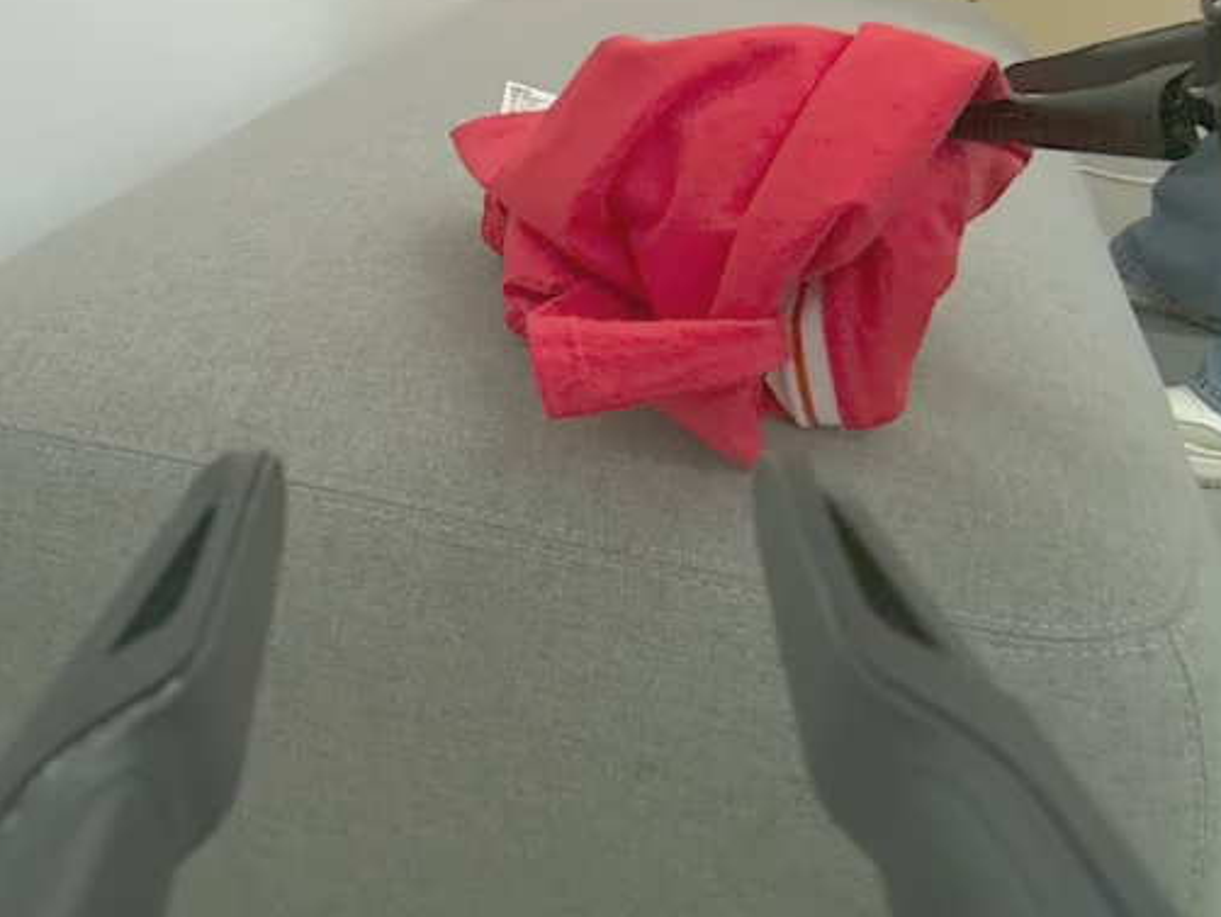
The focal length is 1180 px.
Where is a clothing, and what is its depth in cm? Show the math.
Pixel: (738, 210)
Opposite edges: (709, 36), (819, 424)
Size in pixels = √((819 − 709)² + (424 − 36)²) = 403 px
Physical size ≈ 14.6 cm
Distance from the camera = focal length × physical size ÷ size in pixels = 1180 × 14.6 ÷ 403 = 42.7 cm
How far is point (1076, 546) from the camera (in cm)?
42.0
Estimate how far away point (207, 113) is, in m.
1.07
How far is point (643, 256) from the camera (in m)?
0.44
